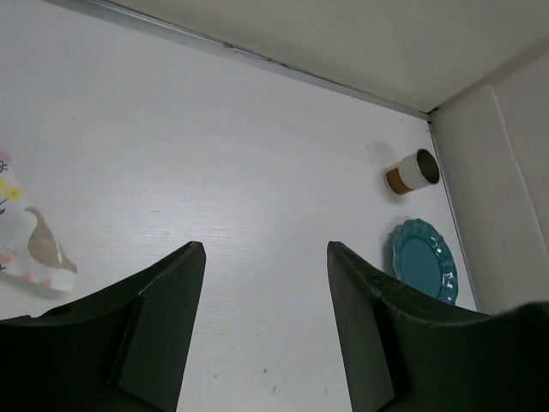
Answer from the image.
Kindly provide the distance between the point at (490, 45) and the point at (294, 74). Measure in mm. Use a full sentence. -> The real-world distance between the point at (490, 45) and the point at (294, 74) is approximately 419 millimetres.
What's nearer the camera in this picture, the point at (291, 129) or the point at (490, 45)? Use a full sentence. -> Looking at the point at (291, 129) and the point at (490, 45), what sits nearer the lens is the point at (291, 129).
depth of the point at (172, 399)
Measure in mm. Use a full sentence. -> The camera is separated from the point at (172, 399) by 106 millimetres.
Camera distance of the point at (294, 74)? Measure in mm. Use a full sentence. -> The point at (294, 74) sits 641 millimetres from the camera.
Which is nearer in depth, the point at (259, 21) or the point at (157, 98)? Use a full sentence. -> Of the point at (259, 21) and the point at (157, 98), the shallower in depth is the point at (157, 98).
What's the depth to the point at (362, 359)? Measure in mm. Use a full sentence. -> Looking through the camera, the point at (362, 359) is about 89 millimetres away.
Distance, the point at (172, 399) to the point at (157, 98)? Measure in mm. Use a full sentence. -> The vector from the point at (172, 399) to the point at (157, 98) has a length of 440 millimetres.
